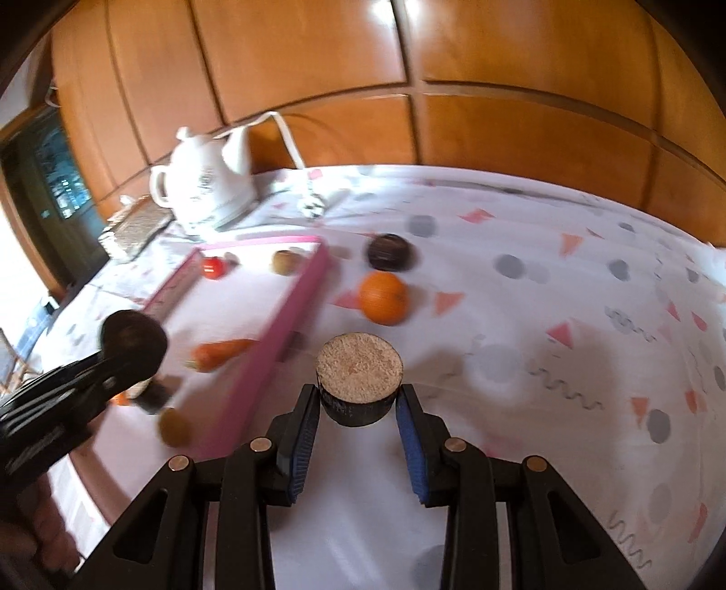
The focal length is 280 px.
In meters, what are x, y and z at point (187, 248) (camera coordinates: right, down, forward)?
(-0.279, -0.112, 0.389)

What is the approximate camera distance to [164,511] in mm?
44

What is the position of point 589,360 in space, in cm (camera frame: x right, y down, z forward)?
(17.9, 3.3, 15.8)

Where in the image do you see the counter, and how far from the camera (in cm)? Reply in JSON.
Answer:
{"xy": [566, 282], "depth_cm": 21.2}

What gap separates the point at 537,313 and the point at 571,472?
13.1 cm

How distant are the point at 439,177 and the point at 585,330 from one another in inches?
11.54

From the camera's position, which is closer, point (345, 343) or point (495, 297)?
point (345, 343)

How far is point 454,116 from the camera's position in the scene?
0.995ft

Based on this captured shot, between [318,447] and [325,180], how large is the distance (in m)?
0.396

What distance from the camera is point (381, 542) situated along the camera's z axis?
11.0 centimetres

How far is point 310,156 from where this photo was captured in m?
0.434

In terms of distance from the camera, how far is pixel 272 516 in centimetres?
12.5

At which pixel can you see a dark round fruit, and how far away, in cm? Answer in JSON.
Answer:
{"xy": [389, 252], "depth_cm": 24.6}

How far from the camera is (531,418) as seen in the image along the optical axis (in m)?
0.143

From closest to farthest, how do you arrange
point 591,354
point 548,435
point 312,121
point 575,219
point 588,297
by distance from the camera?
1. point 548,435
2. point 591,354
3. point 588,297
4. point 575,219
5. point 312,121

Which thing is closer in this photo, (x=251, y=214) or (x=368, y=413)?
(x=368, y=413)

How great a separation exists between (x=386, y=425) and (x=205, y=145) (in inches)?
18.16

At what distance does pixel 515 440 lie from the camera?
0.137 m

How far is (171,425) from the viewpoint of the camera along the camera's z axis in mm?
152
